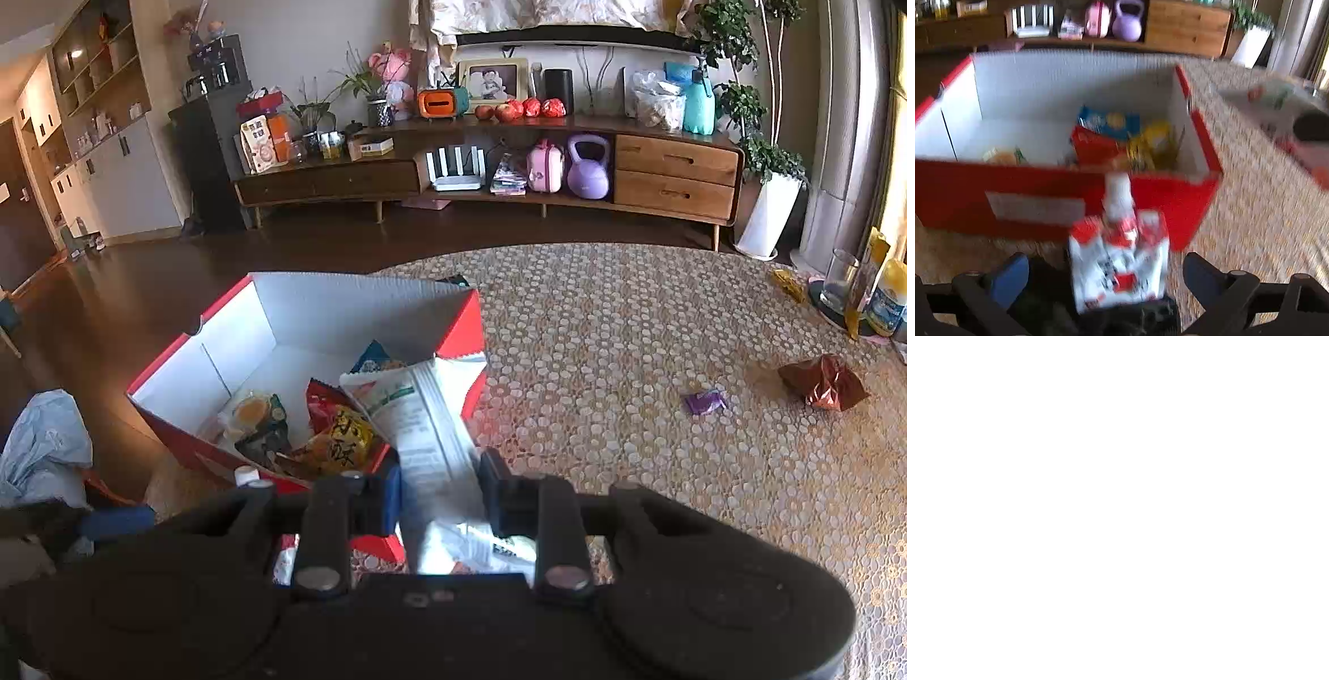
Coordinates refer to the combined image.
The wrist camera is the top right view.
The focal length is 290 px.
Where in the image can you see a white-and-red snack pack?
(1117,263)

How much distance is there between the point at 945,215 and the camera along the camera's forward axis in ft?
0.800

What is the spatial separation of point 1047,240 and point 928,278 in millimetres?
130

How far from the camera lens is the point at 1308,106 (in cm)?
15.6

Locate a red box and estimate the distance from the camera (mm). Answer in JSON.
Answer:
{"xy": [961, 196], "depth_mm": 221}

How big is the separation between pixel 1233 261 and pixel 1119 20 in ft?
5.430

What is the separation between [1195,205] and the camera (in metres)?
0.225

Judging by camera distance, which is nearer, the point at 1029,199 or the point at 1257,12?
the point at 1029,199

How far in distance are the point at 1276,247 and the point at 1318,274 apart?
66 mm

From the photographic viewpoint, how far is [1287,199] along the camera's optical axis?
355 mm

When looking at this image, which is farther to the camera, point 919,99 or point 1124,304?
point 919,99

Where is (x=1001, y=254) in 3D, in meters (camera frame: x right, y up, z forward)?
(-0.117, -0.084, 0.258)

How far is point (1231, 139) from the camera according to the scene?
441 mm

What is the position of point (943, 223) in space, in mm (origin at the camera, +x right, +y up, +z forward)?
(-182, -54, 255)

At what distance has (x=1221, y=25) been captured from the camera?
5.156 ft

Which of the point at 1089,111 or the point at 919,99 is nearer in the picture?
the point at 1089,111

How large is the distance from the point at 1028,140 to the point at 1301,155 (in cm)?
32.9

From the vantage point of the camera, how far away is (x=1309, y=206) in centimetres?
35.2

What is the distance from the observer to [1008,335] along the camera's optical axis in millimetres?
57
